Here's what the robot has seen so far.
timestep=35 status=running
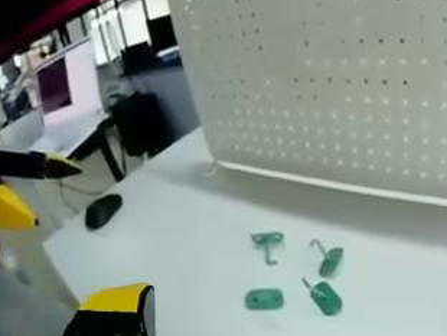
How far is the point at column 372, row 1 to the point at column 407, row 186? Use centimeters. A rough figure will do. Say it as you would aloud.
twenty-six centimetres
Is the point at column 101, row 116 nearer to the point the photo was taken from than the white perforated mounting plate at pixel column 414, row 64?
nope
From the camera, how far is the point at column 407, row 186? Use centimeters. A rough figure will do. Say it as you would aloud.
thirty-seven centimetres
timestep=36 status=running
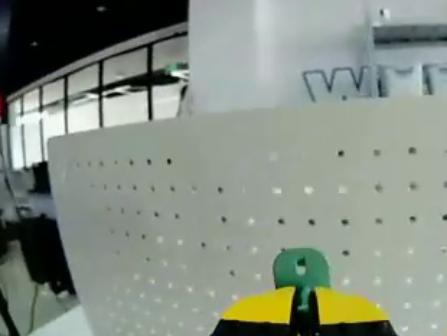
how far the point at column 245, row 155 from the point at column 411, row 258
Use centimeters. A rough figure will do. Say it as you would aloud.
fifteen centimetres
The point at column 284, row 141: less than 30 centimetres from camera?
yep
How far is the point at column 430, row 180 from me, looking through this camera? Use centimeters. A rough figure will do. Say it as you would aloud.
eighteen centimetres
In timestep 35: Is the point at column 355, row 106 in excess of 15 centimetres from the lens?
yep
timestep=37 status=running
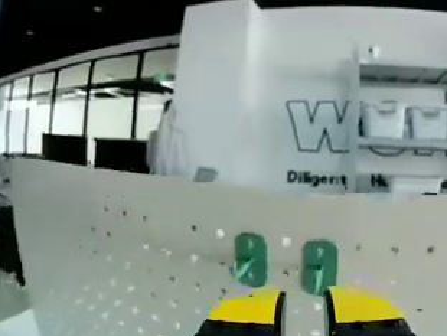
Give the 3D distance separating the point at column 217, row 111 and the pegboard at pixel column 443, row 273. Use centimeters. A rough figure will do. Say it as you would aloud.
two hundred sixty-four centimetres
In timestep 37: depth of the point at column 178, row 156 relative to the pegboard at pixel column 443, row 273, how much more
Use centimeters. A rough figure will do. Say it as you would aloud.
two hundred fifty-nine centimetres
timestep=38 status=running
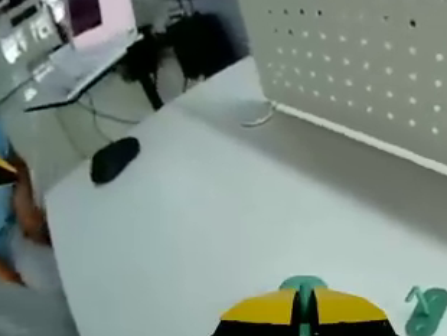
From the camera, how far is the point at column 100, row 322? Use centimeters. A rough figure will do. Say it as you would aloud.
twenty-seven centimetres
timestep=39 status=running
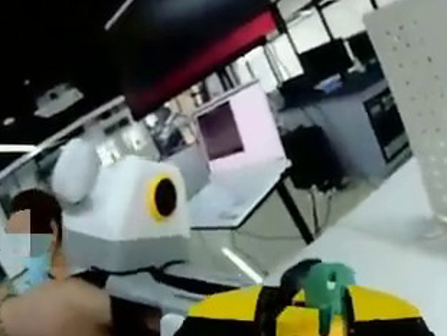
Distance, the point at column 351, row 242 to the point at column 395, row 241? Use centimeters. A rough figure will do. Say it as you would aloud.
nine centimetres
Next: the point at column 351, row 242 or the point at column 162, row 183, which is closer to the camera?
the point at column 162, row 183
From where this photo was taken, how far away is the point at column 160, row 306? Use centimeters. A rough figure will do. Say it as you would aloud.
thirteen centimetres
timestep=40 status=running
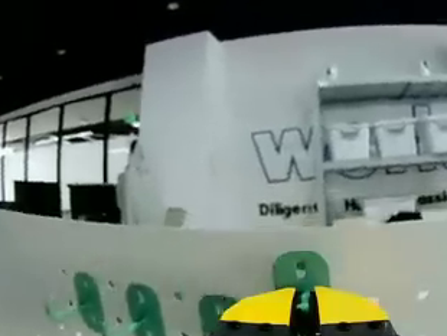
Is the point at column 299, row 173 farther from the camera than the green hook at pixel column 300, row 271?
yep
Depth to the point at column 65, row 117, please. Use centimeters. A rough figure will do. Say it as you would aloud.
four hundred thirty-eight centimetres
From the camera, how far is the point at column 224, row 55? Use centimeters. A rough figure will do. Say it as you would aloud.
two hundred ninety-three centimetres
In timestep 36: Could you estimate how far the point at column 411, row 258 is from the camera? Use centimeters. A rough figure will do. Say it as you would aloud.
nineteen centimetres
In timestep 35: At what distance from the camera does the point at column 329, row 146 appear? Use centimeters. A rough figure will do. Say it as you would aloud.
forty-three centimetres
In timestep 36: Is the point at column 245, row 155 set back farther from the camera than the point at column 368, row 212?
yep
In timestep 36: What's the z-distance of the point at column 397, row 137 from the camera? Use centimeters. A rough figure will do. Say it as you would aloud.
nineteen centimetres
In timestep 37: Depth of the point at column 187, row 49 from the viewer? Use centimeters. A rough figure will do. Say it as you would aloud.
two hundred eighty-four centimetres
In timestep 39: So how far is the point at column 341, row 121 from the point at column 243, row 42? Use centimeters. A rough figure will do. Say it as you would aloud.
two hundred three centimetres
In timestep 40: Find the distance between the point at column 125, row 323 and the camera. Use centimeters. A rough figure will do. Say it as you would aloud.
eighteen centimetres
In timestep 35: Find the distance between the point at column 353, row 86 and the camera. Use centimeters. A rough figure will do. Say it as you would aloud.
thirty-five centimetres
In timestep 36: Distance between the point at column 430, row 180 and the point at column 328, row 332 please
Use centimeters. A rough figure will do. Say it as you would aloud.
sixteen centimetres
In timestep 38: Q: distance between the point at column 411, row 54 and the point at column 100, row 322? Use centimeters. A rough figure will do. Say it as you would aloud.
forty centimetres
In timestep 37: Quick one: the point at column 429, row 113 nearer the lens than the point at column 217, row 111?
yep
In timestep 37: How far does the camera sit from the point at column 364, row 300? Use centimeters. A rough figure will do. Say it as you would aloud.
nine centimetres
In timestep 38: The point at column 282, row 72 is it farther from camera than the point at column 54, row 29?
nope
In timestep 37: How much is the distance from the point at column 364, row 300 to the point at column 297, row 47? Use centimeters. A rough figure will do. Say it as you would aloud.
two hundred eighty-seven centimetres
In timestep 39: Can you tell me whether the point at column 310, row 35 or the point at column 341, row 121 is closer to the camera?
the point at column 341, row 121
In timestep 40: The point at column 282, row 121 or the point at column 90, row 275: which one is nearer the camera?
the point at column 90, row 275
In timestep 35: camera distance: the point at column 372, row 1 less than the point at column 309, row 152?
yep
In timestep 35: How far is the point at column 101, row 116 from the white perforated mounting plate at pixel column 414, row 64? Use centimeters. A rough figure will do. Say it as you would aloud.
eighty-one centimetres
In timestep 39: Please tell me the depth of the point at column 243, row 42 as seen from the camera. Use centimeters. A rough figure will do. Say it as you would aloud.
sixty-five centimetres
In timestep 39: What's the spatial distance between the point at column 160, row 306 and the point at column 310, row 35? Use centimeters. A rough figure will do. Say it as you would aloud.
five hundred twenty-eight centimetres
